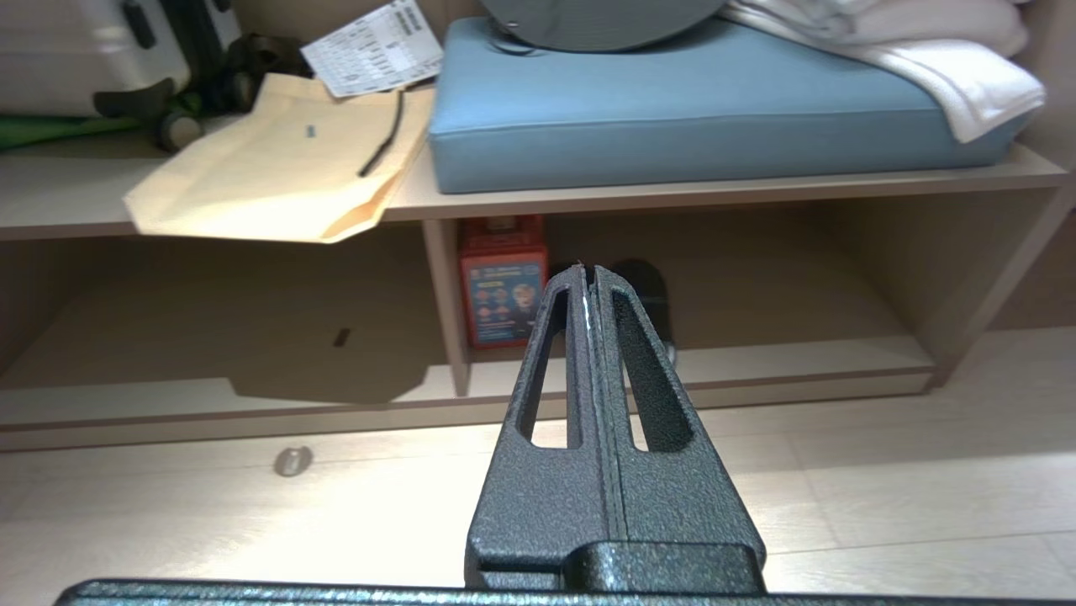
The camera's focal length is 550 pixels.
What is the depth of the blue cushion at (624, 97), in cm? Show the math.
Real size ≈ 57.1 cm
Edges: (436, 107), (912, 83)
Size in the image = sqrt((912 - 436)^2 + (107 - 83)^2) = 477 px
Distance = focal length * real size / size in the image = 550 * 57.1 / 477 = 65.8 cm
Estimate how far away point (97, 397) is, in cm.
88.9
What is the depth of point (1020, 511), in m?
0.80
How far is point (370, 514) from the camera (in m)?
0.81
